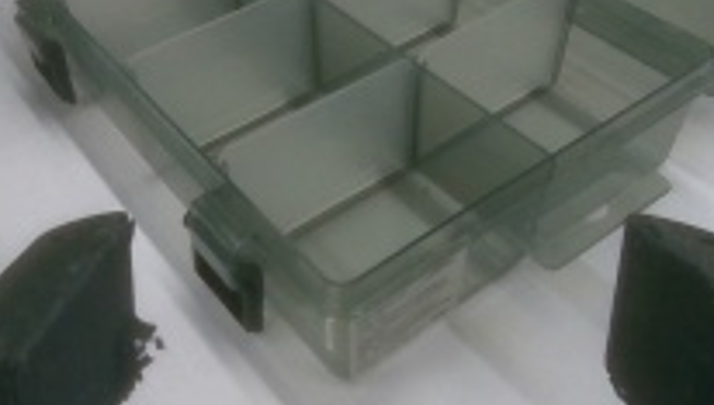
Which is farther away in this picture, the spot at (185, 53) or the spot at (91, 340)?
(a) the spot at (91, 340)
(b) the spot at (185, 53)
b
How far does the camera sit from the spot at (618, 178)?
(a) 40.0 cm
(b) 84.0 cm
(c) 19.0 cm
c
Need the farther of the spot at (511, 361) and the spot at (112, 323) from the camera.
(a) the spot at (511, 361)
(b) the spot at (112, 323)
a
